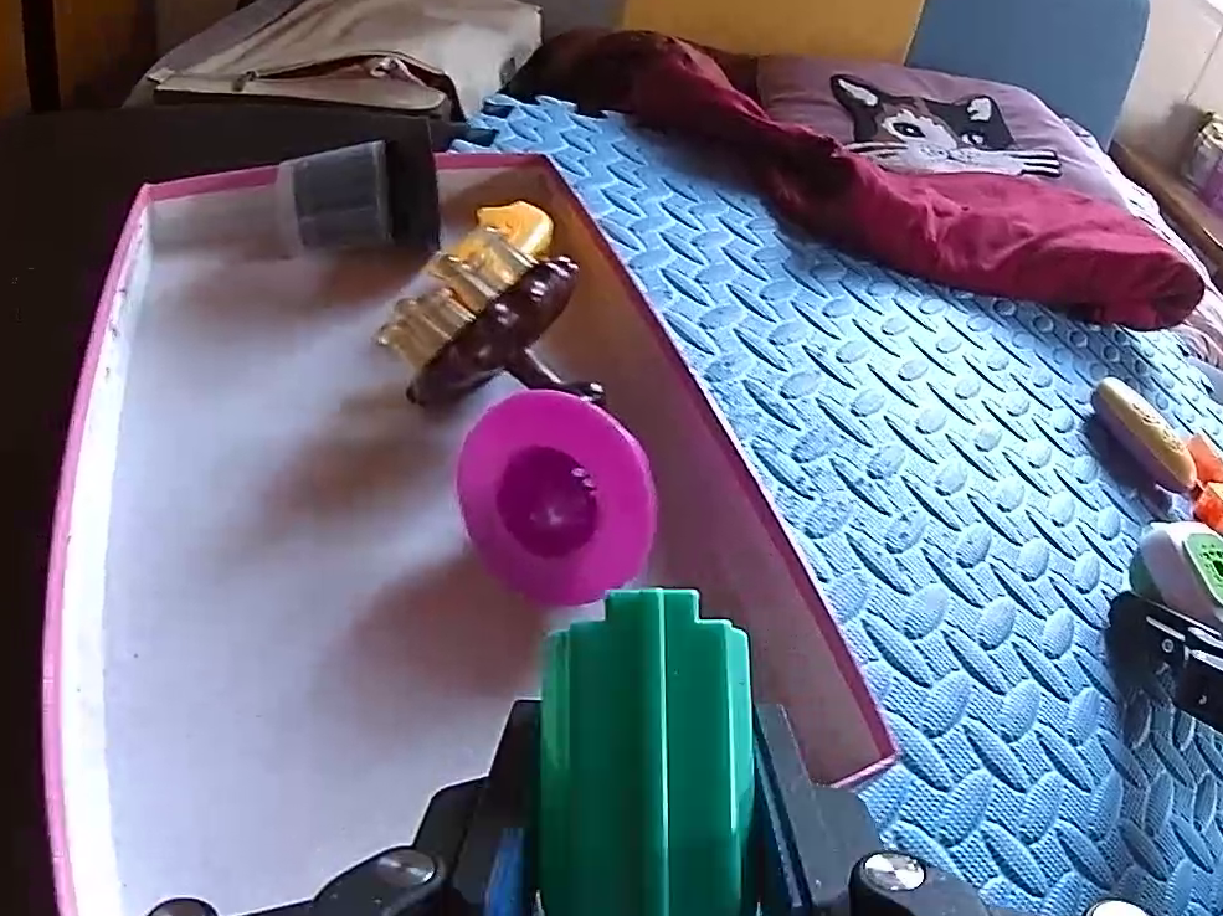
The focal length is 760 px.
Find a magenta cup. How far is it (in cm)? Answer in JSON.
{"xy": [556, 488], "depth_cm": 19.8}
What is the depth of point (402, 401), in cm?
24.3
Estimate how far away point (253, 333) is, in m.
0.249
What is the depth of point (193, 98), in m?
0.464
